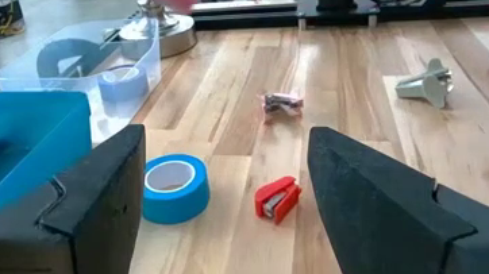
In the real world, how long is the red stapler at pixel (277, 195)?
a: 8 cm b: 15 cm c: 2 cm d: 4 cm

d

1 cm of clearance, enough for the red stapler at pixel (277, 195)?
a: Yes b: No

b

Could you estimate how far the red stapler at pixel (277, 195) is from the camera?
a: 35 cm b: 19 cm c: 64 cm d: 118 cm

a

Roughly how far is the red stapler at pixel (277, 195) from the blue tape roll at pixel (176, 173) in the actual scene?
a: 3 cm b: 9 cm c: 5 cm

b

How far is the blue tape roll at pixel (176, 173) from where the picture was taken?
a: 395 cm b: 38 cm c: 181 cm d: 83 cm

b

